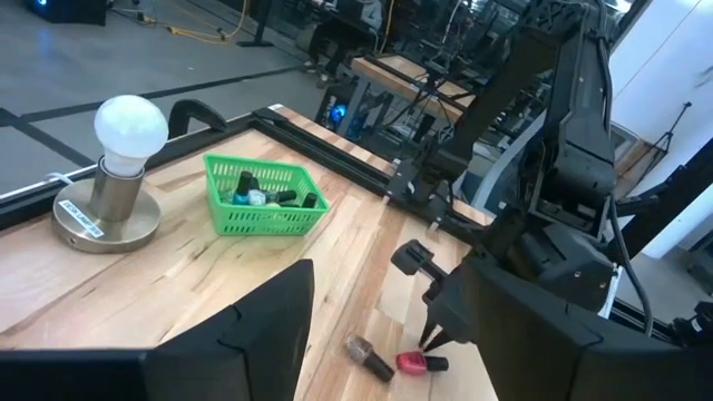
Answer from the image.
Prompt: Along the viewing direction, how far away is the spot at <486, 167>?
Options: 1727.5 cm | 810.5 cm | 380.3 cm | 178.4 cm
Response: 178.4 cm

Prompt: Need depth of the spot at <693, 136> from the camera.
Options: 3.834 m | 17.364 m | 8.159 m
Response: 3.834 m

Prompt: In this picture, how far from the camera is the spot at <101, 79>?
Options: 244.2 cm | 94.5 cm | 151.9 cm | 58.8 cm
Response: 244.2 cm

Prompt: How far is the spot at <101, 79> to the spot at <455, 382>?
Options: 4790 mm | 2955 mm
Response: 2955 mm

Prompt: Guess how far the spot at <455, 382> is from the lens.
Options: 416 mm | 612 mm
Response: 416 mm

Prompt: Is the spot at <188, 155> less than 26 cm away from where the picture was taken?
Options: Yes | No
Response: No

